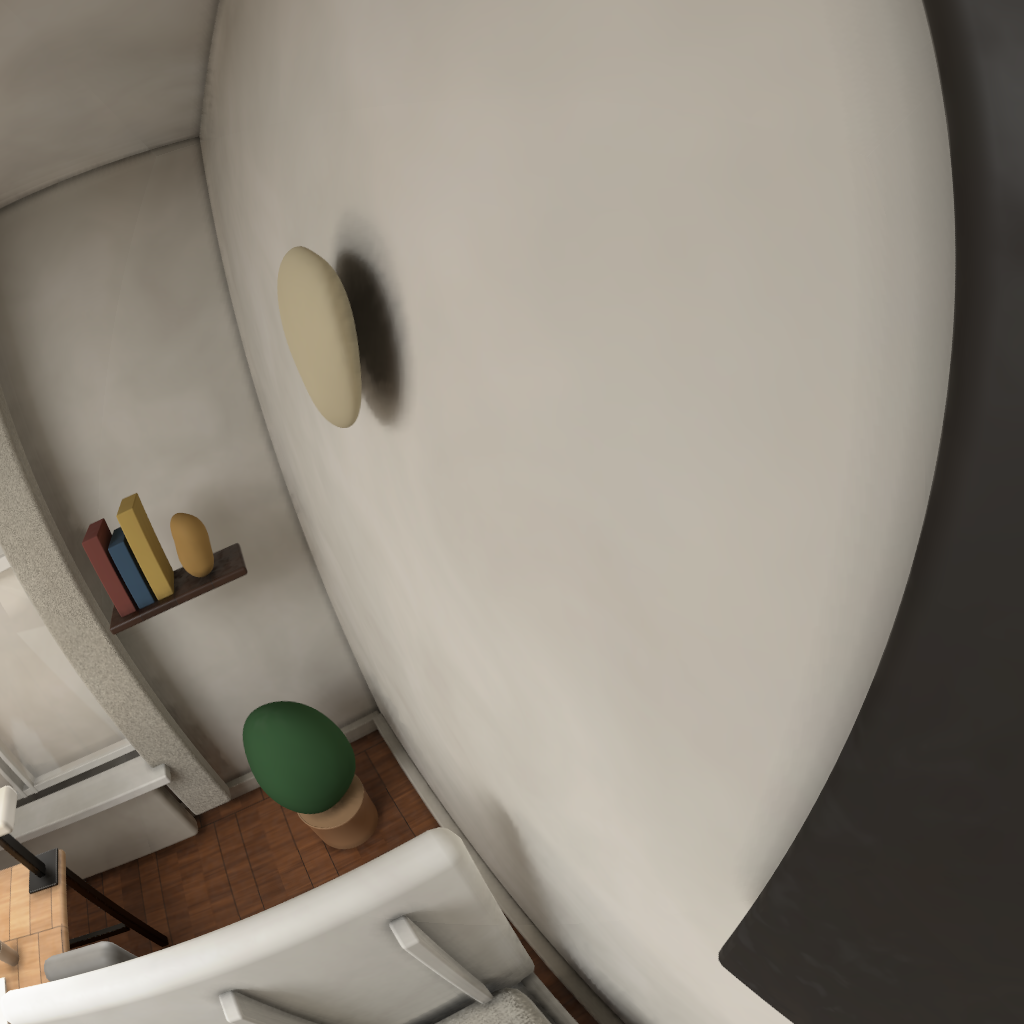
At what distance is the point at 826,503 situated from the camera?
15.4 centimetres

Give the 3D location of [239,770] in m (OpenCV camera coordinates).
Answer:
(-1.383, 1.312, 2.202)

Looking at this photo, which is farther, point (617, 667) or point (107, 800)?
point (107, 800)

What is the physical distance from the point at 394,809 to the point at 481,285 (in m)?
2.404

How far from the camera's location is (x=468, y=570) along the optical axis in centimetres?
47.6

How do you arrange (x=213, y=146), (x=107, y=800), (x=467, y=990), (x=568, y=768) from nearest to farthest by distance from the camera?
(x=568, y=768) < (x=467, y=990) < (x=213, y=146) < (x=107, y=800)

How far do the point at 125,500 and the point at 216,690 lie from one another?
112.3 centimetres

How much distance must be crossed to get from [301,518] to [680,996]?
186.1cm

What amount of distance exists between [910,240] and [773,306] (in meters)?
0.051

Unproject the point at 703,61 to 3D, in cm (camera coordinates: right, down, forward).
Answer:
(6.1, -14.3, 11.6)

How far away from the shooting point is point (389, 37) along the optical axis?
0.778 ft

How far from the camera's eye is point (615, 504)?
0.837 feet

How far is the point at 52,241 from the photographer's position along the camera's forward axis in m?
1.137

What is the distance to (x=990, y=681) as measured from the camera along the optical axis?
0.236 feet

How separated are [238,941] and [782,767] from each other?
838mm

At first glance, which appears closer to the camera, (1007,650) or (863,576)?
(1007,650)

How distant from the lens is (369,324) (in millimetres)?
453

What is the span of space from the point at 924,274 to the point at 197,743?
277.1 centimetres

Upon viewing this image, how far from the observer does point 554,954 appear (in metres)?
1.365

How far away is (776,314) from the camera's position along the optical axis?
14.3 centimetres

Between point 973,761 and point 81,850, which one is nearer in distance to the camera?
point 973,761

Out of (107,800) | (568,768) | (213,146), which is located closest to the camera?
(568,768)

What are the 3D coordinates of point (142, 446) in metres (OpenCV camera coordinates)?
(-1.347, -0.239, 1.583)
